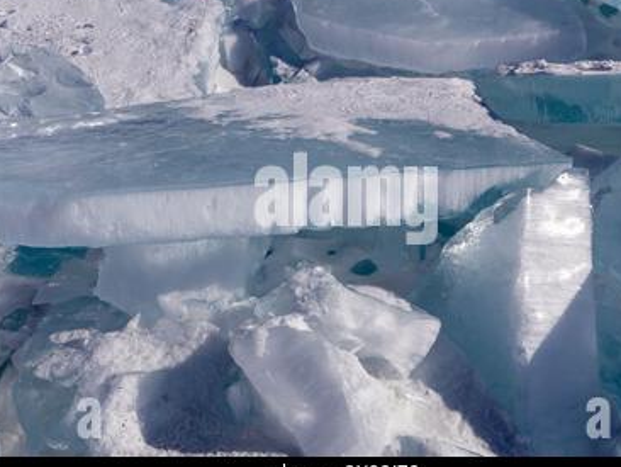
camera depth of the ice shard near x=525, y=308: 3.78 m
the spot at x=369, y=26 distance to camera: 4.64 m
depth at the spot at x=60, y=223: 3.84 m
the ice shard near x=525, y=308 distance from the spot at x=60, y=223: 1.19 m
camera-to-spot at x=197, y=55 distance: 4.96 m
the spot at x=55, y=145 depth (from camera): 4.21 m
